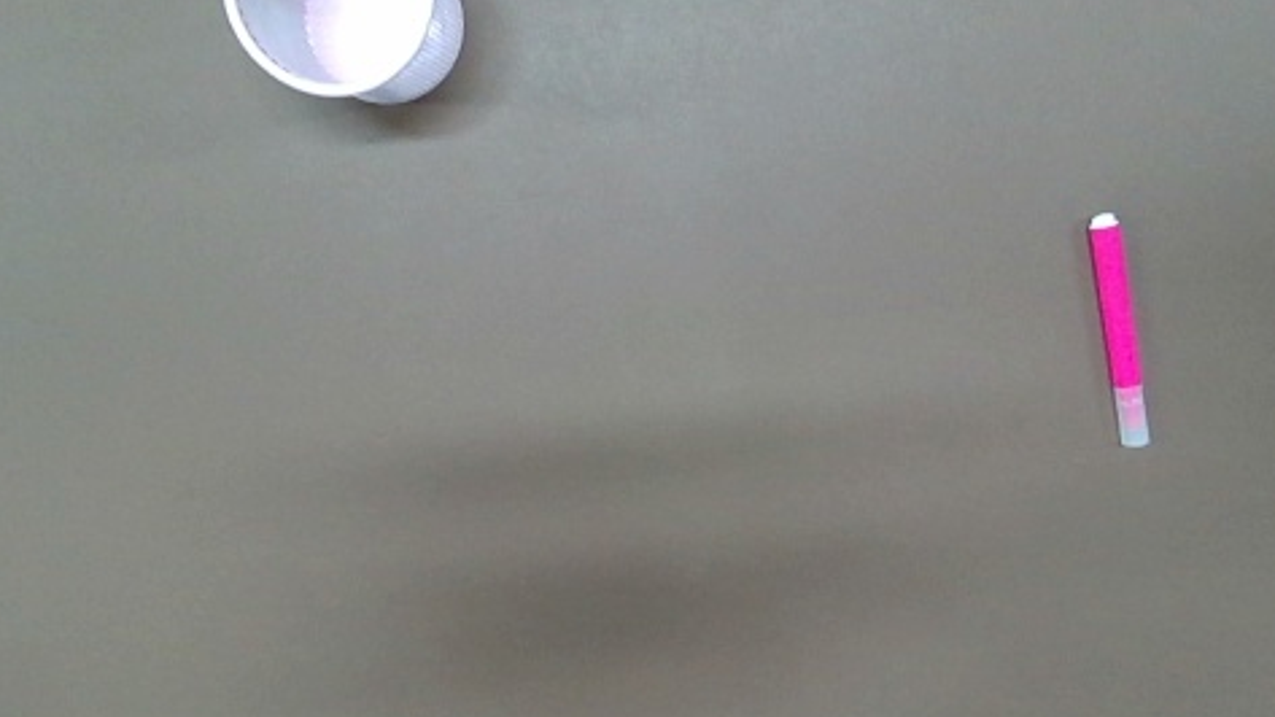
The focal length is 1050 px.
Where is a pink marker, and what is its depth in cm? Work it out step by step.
Position in the image: (1103, 230)
Edge pixels: (1102, 214), (1137, 445)
Span in pixels = √((1137 - 1102)² + (445 - 214)²) = 234 px
Physical span ≈ 13.4 cm
Distance from the camera = focal length × physical span / span in pixels = 1050 × 13.4 / 234 = 60.1 cm
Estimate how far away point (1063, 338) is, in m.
0.582
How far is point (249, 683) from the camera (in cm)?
61.2
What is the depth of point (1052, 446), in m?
0.596
